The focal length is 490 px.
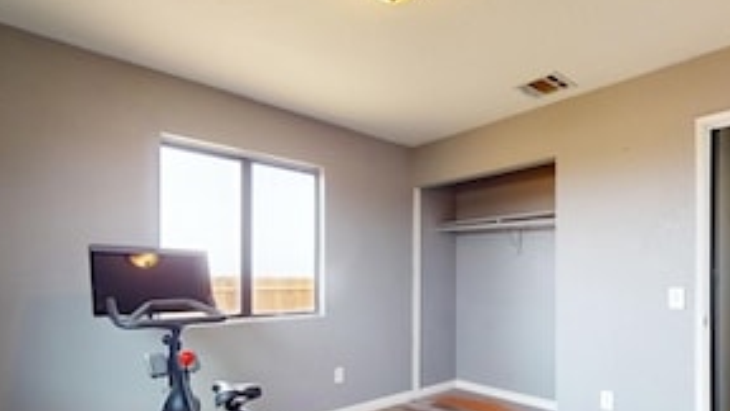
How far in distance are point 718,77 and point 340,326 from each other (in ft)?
9.60

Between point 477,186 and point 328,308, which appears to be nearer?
point 328,308

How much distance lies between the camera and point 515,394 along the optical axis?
13.6ft

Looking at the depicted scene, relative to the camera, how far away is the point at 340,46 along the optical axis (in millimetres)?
2775

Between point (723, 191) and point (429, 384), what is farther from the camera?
point (429, 384)

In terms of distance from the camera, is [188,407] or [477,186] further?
[477,186]

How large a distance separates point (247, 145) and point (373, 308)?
5.31 ft

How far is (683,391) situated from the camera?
2432mm

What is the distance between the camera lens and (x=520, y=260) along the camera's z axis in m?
4.35

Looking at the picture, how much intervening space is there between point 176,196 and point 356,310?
5.20 feet

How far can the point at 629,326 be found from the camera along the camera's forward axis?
2.74m

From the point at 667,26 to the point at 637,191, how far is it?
2.95 ft

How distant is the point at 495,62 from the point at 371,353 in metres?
2.43

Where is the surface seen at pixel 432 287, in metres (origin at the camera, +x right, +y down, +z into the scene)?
(0.68, 0.82, 4.55)

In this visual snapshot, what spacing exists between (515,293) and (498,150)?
1.39m

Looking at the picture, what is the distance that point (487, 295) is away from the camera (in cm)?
453

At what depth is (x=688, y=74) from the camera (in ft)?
8.74

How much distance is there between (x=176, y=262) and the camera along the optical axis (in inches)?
99.9

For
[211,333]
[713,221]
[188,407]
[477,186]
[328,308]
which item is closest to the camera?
[188,407]

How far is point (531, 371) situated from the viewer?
161 inches

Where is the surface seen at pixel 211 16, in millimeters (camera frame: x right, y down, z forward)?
(-673, -837, 2543)

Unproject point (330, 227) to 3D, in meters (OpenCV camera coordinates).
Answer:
(-0.22, 0.21, 3.91)

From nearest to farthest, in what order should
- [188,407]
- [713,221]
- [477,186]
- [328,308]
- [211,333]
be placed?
[188,407], [713,221], [211,333], [328,308], [477,186]
